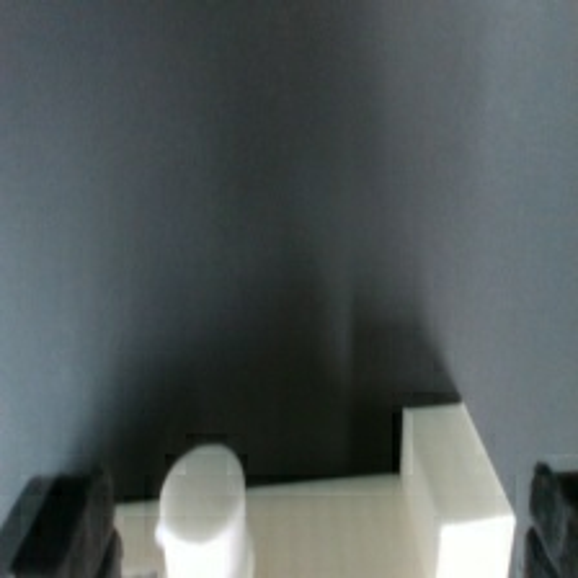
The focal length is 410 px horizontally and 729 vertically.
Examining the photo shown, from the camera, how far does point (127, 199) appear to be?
111 mm

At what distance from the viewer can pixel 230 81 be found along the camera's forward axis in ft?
0.347

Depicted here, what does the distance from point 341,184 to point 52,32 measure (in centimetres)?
7.6

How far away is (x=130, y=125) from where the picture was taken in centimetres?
10.6

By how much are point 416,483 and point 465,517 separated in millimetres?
17

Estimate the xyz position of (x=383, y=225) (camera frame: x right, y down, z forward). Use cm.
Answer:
(2.6, -1.0, 11.8)

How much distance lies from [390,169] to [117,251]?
7.7 cm

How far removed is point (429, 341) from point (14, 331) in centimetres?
12.3

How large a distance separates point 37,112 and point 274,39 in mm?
61

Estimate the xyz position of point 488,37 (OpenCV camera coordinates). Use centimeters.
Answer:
(5.2, -3.7, 10.8)

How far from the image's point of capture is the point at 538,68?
0.111 m

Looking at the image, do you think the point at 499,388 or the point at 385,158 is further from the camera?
the point at 499,388

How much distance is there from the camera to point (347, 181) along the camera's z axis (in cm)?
11.4

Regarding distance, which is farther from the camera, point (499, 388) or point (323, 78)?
point (499, 388)

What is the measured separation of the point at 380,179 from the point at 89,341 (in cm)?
8.8

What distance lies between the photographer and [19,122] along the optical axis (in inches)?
4.10

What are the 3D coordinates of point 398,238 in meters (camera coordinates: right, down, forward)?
(0.031, -0.008, 0.119)

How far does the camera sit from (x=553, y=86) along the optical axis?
11.2cm

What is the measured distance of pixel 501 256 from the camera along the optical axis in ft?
0.404

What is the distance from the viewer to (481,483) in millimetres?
113
